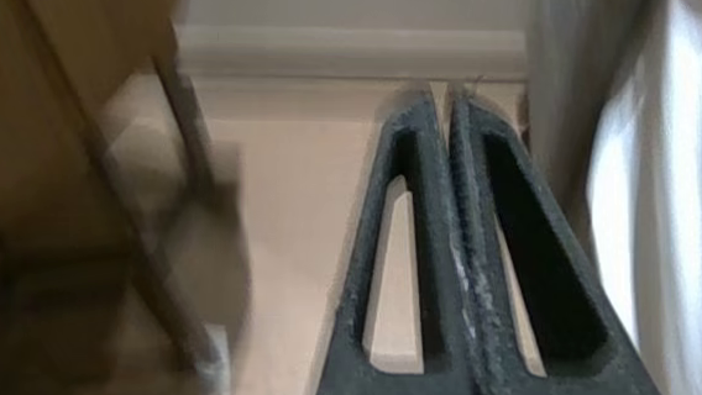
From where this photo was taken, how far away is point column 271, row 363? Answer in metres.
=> 0.829 metres
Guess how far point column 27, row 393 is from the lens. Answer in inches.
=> 32.6 inches
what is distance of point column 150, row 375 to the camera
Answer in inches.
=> 32.7 inches
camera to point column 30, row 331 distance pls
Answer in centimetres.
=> 86.8 centimetres
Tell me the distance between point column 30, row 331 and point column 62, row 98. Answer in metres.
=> 0.537 metres
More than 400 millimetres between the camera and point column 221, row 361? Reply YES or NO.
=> YES
